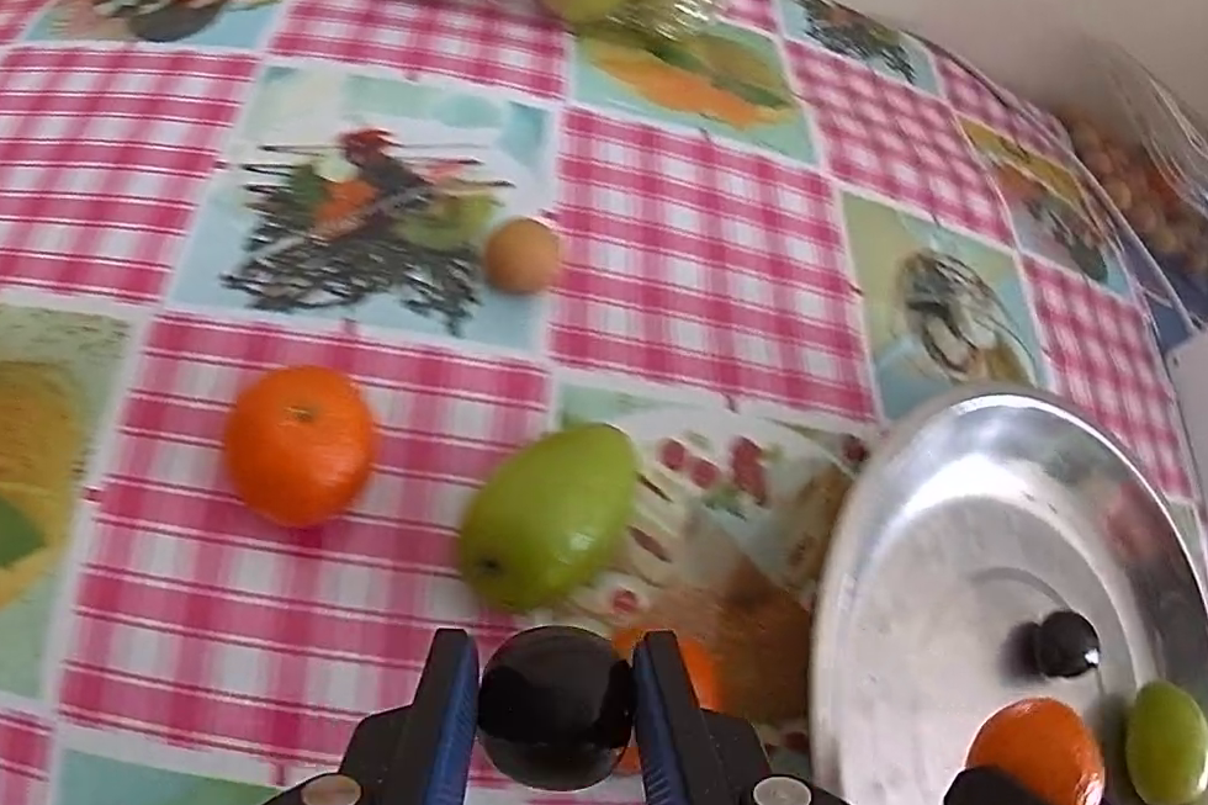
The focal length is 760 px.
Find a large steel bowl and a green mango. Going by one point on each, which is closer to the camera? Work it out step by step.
Large steel bowl: at (995, 509), depth ≈ 25.4 cm
Green mango: at (549, 515), depth ≈ 17.8 cm
Depths: 17.8 < 25.4
Closer: green mango
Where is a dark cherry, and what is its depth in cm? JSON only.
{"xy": [556, 693], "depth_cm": 11.2}
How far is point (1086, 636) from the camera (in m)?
0.218
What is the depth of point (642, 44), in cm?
32.3
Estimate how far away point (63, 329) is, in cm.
19.7
